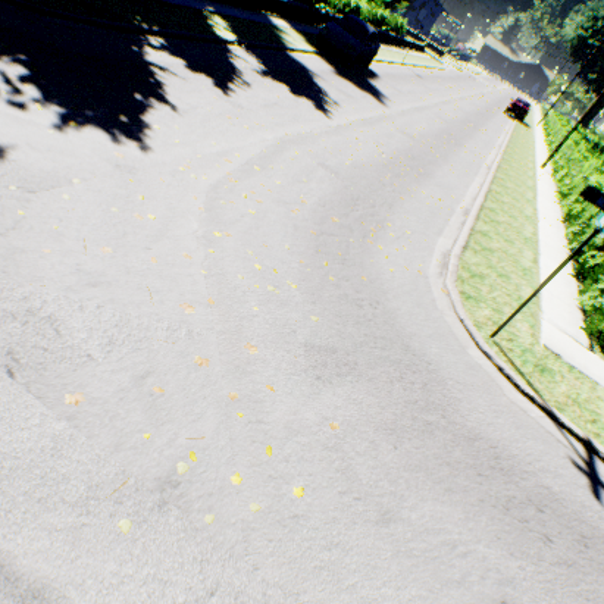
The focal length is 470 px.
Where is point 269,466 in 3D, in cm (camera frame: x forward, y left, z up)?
(385, 27, -139)

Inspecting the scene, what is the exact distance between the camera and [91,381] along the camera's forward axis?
3702mm

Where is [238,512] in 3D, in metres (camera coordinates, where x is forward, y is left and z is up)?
(3.41, 0.48, -1.59)

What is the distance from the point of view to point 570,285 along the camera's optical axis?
39.3ft

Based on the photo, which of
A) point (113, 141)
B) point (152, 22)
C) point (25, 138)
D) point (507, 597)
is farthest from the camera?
point (152, 22)

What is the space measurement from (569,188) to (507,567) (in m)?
19.5

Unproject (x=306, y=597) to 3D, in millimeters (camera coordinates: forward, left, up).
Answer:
(3153, -30, -2084)

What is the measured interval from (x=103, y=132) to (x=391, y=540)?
21.3ft

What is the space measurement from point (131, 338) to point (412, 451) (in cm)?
301

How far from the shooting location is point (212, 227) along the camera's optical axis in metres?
6.34

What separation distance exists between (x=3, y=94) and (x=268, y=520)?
649 centimetres

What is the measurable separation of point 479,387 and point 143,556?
4940 millimetres

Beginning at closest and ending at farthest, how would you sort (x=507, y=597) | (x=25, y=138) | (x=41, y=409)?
1. (x=41, y=409)
2. (x=507, y=597)
3. (x=25, y=138)

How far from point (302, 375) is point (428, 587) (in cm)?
222

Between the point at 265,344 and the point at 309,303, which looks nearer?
the point at 265,344

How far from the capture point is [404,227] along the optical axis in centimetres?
992

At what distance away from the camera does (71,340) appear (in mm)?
3918

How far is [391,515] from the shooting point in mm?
4047

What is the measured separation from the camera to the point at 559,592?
427 centimetres

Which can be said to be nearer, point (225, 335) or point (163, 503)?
point (163, 503)

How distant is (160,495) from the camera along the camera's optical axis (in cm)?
324

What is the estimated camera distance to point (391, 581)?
3.55 metres

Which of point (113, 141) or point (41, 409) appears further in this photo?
point (113, 141)
